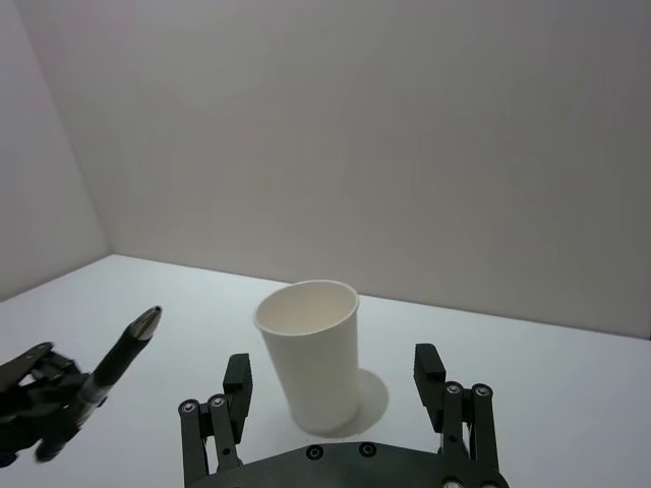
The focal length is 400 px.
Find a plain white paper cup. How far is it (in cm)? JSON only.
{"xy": [306, 320], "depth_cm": 37.0}
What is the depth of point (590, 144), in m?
0.34
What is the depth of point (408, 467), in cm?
9.4
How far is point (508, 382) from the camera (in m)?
0.37
